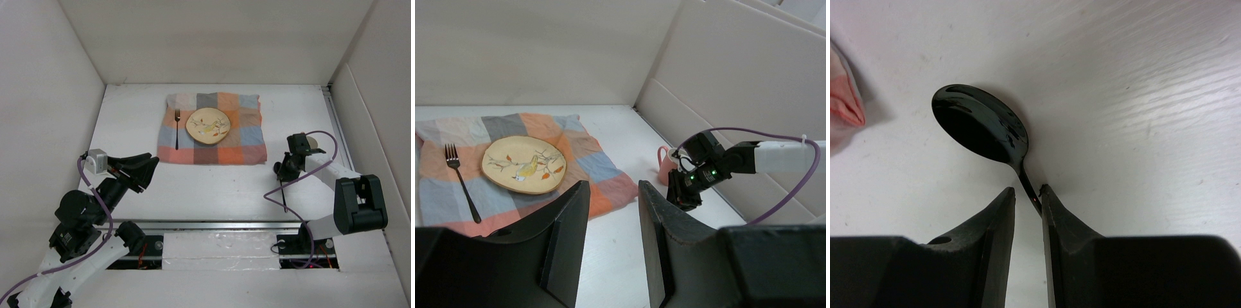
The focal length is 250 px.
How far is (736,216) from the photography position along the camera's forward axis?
80.6 centimetres

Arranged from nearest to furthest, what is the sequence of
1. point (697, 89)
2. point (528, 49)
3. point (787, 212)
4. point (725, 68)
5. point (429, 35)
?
point (429, 35), point (528, 49), point (787, 212), point (725, 68), point (697, 89)

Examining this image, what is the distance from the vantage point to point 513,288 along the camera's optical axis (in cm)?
5.5

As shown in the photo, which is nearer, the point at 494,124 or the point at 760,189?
the point at 494,124

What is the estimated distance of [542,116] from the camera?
0.758 meters

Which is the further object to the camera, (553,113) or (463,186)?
(553,113)

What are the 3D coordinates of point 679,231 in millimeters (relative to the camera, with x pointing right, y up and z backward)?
(16, -21, -72)

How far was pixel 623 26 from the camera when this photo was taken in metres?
0.837

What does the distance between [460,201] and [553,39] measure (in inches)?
19.98

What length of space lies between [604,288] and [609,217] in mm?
170

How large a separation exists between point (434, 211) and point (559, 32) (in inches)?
22.05

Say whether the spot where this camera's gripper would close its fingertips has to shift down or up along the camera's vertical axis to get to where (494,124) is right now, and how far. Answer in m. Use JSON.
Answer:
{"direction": "up", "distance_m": 0.104}

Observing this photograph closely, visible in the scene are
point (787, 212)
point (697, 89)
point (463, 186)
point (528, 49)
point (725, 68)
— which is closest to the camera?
point (463, 186)

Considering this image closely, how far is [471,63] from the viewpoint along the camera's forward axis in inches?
25.33

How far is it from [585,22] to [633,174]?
1.580 feet

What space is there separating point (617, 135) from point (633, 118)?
17.6cm

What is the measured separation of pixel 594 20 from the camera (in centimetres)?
76.0

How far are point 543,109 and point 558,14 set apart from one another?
29.7 cm

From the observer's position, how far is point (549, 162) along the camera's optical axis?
25.64 inches

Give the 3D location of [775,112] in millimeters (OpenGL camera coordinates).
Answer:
(467, 138, -759)

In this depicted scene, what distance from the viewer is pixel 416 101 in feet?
2.071

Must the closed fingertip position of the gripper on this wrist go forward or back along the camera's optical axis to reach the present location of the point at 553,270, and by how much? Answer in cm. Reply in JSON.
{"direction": "back", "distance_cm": 7.5}

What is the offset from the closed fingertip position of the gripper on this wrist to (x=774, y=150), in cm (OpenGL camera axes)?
(29.2, 3.0, -31.8)

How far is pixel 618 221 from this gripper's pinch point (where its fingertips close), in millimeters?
480

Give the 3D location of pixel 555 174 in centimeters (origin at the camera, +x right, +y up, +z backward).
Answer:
(-16.6, -4.1, -62.7)

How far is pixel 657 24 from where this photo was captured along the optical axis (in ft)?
3.005

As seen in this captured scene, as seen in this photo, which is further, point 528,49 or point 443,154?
point 528,49
